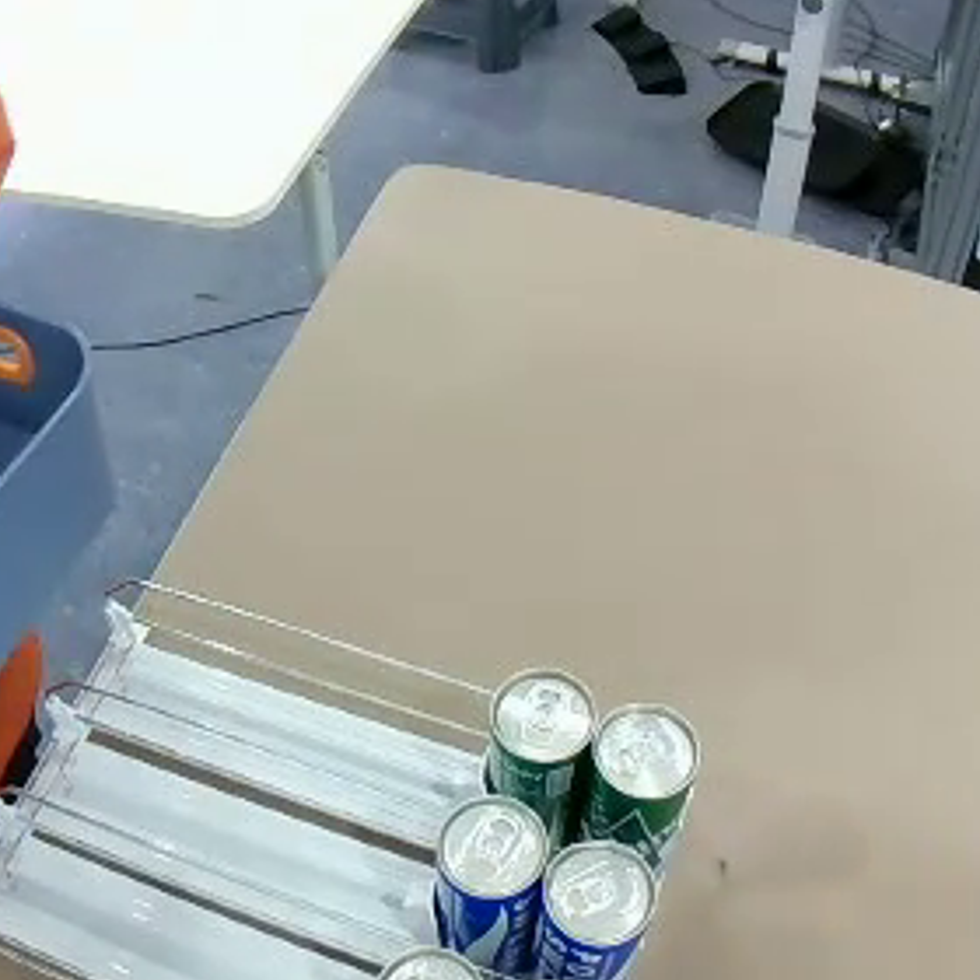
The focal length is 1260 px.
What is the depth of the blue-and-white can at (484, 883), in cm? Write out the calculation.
Real size ~ 4.8 cm
Endpoints: (438, 878), (542, 891)
Size in pixels = sqrt((542 - 438)**2 + (891 - 878)**2) = 105 px
Depth = focal length * real size / size in pixels = 1260 * 4.8 / 105 = 57.6 cm
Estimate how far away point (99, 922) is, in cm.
70.6
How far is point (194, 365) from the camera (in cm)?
223.3
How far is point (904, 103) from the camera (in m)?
2.54
